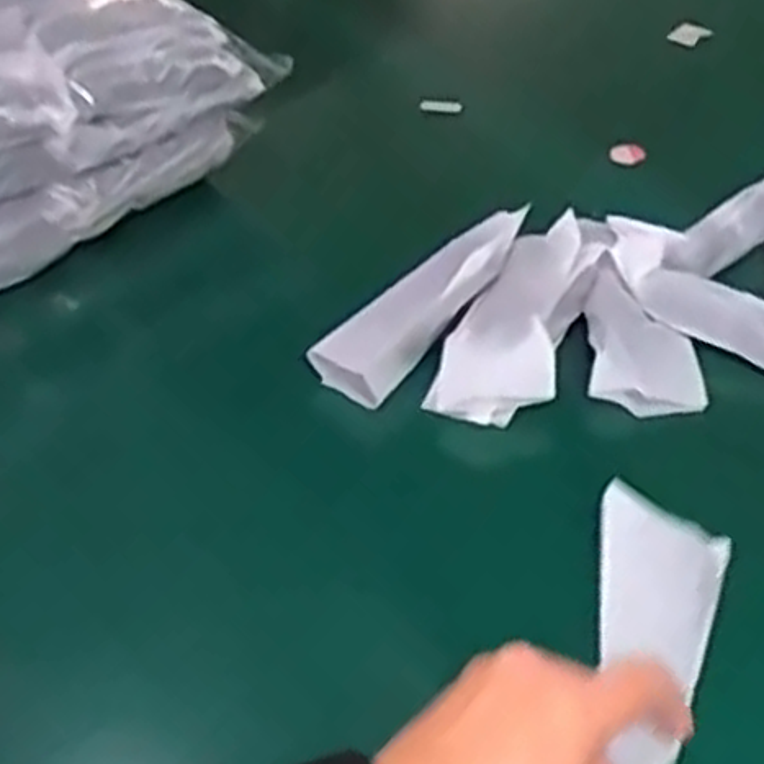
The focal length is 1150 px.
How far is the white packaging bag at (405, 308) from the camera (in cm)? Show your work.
Edge pixels: (314, 370), (528, 208)
True size ≈ 15.5 cm
Apparent size = √((528 - 314)² + (370 - 208)²) = 268 px
Distance = focal length × true size / apparent size = 1150 × 15.5 / 268 = 66.5 cm
